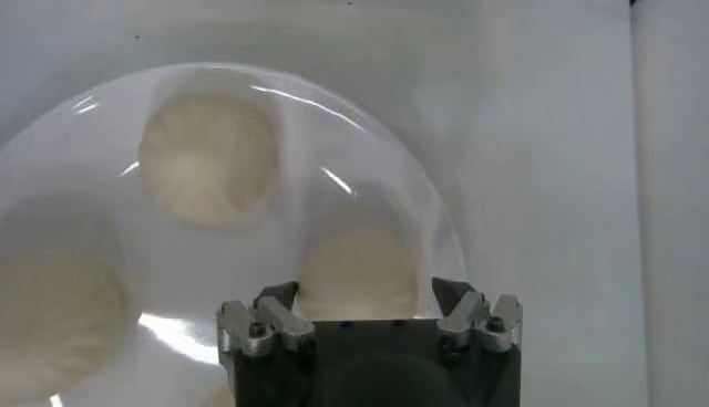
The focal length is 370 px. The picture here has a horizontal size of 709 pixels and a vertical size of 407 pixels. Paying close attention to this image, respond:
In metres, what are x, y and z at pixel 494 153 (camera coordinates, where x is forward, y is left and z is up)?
(0.283, -0.107, 0.044)

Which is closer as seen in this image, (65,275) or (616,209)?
(65,275)

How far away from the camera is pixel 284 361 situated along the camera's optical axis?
14.1 centimetres

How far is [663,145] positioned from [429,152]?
0.21 m

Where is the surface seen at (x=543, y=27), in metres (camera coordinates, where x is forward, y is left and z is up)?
(0.299, -0.154, 0.152)

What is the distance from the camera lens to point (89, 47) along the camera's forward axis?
245 mm

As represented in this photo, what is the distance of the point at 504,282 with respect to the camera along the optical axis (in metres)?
0.28

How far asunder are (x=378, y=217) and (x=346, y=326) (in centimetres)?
10.7

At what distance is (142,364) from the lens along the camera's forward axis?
22.9 centimetres

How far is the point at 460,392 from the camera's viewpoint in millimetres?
123

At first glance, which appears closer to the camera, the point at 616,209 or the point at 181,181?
the point at 181,181

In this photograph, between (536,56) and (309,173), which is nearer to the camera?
(309,173)

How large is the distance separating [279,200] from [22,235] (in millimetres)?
151

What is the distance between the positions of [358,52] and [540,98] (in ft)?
0.49

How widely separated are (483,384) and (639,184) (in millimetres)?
270

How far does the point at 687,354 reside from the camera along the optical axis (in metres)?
0.29

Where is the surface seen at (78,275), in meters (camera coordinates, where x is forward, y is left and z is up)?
(0.218, 0.169, -0.040)

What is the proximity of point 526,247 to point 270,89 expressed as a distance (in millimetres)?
220

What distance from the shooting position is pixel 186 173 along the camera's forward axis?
0.24 metres

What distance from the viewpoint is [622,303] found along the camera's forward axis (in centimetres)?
28.9

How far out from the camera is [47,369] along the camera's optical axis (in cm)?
20.6
